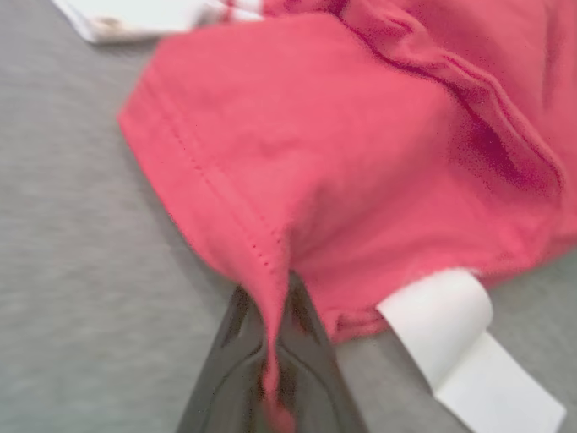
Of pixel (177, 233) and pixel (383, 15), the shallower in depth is pixel (177, 233).
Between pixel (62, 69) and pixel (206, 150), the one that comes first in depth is pixel (206, 150).
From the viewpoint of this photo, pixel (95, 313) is 0.087 m away.
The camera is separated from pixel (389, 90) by 0.131 m.
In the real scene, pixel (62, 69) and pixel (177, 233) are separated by 0.069 m, point to point.
